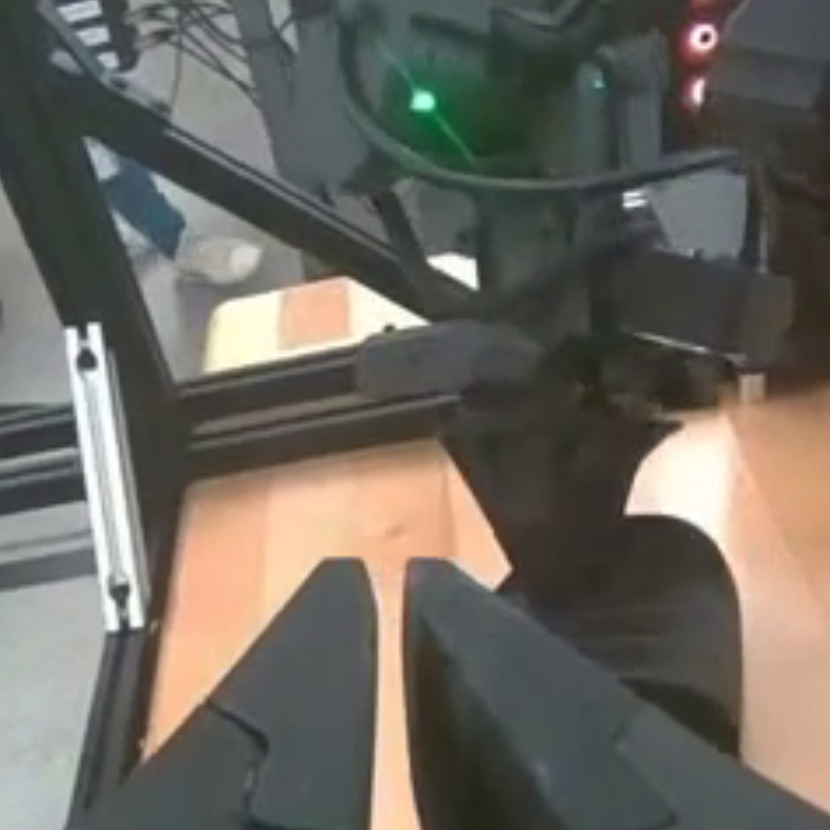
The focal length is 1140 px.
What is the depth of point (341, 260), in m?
0.542
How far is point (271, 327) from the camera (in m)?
0.726
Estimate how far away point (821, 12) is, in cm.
48.2
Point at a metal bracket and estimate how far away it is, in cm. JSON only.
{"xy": [99, 418], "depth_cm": 56.0}
